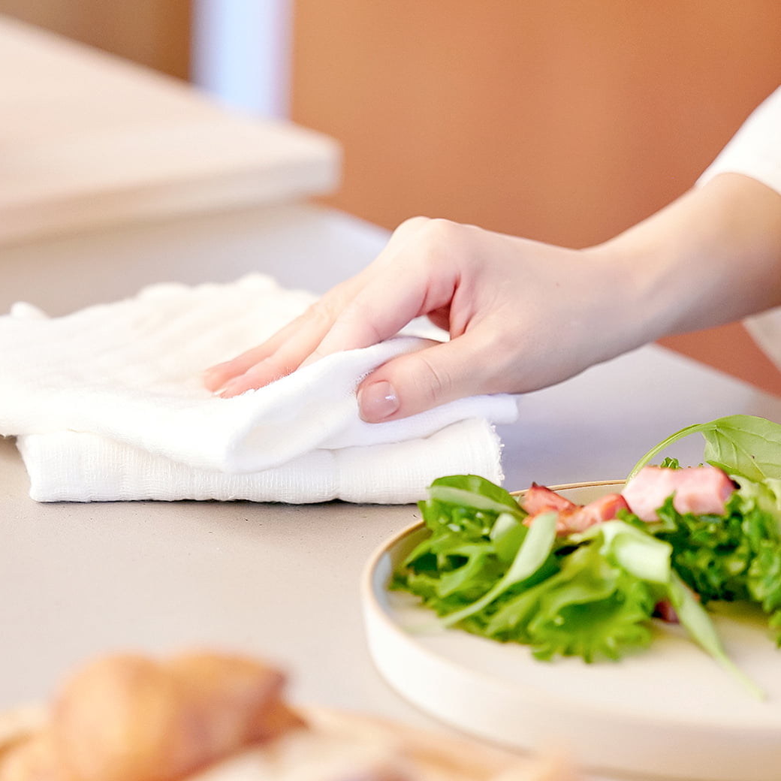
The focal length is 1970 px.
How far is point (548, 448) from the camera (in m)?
0.759
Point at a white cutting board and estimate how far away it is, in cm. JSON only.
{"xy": [47, 155], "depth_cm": 105.7}
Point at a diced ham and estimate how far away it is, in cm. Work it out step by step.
Position in the image: (682, 489)
Opposite edges: (623, 493), (733, 488)
Size in pixels = √((733 - 623)² + (493 - 488)²) = 110 px
Actual size ≈ 3.4 cm
Depth = focal length × actual size / size in pixels = 1970 × 3.4 / 110 = 60.9 cm
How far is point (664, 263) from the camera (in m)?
0.768
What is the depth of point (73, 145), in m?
1.076
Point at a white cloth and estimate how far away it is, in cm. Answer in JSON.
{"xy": [182, 431], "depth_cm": 67.8}
